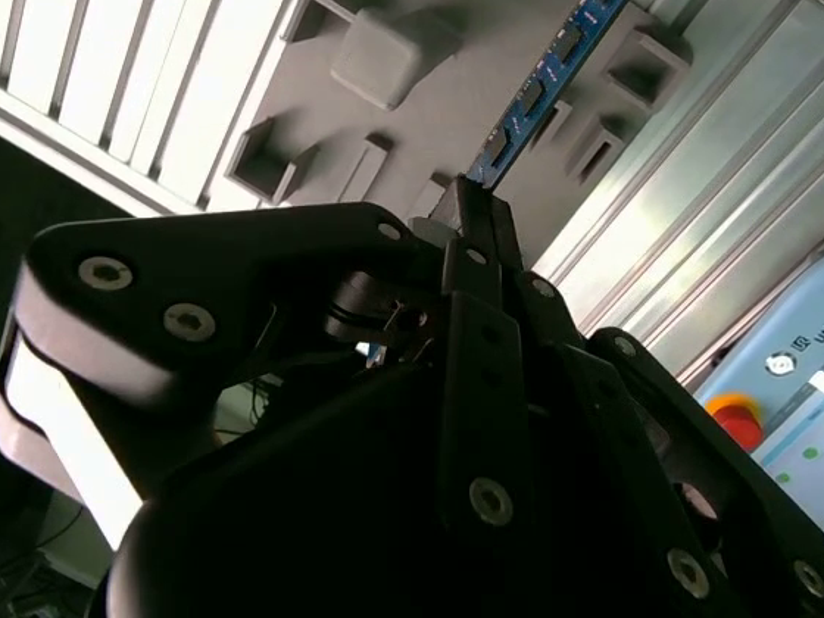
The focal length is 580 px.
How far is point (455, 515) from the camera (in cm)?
6.2
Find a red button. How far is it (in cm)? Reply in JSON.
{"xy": [736, 418], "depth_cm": 36.3}
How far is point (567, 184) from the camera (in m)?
0.363
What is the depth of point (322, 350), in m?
0.108
